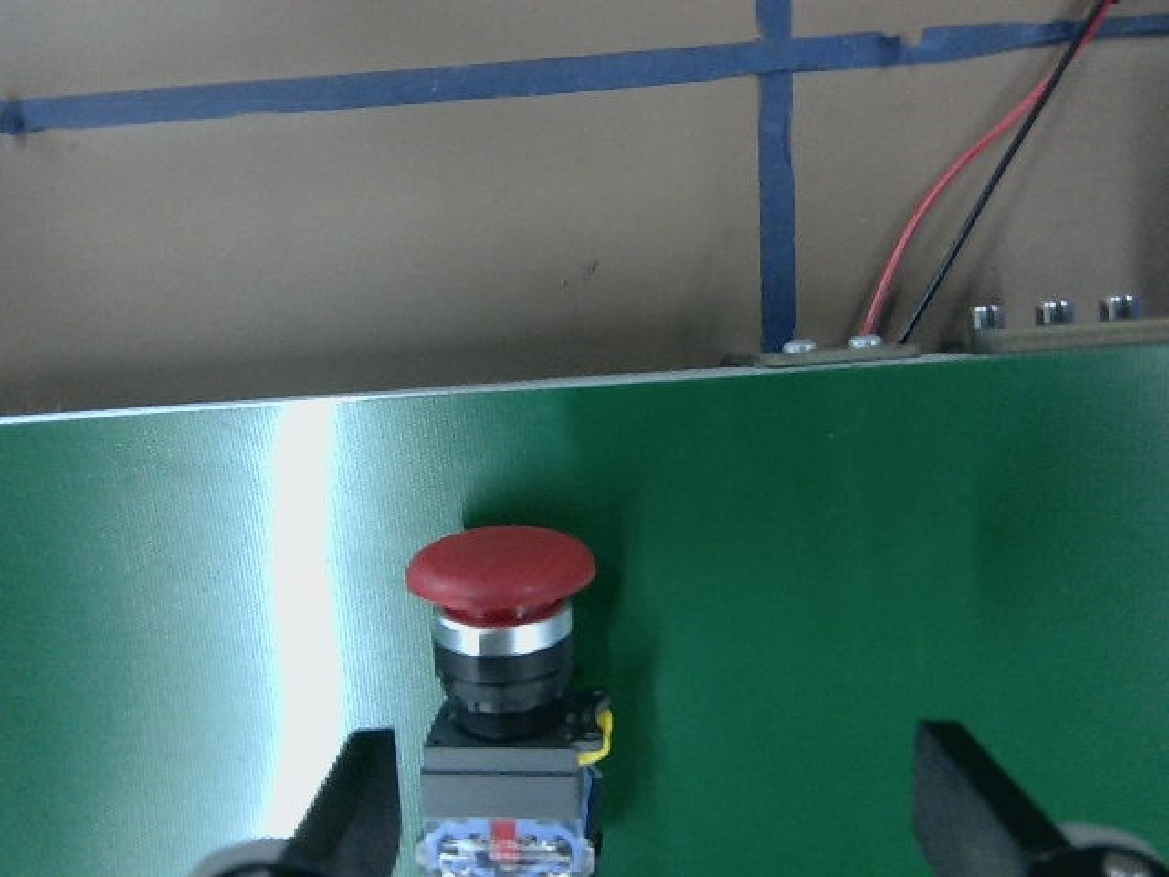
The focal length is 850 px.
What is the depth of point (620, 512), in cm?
19.5
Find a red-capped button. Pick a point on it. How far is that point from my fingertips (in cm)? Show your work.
Where the fingertips would meet: at (650, 744), depth ≈ 16.0 cm
Red-capped button: at (488, 574), depth ≈ 17.2 cm
Forward = object depth − fingertip depth = 17.2 − 16.0 = 1.2 cm
Right of the fingertips ≈ -3.2 cm
Down from the fingertips ≈ -3.0 cm
Distance = √(forward² + right² + down²) = √(1.2² + (-3.2)² + (-3.0)²) = 4.5 cm
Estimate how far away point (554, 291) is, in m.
0.261
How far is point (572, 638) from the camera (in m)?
0.187
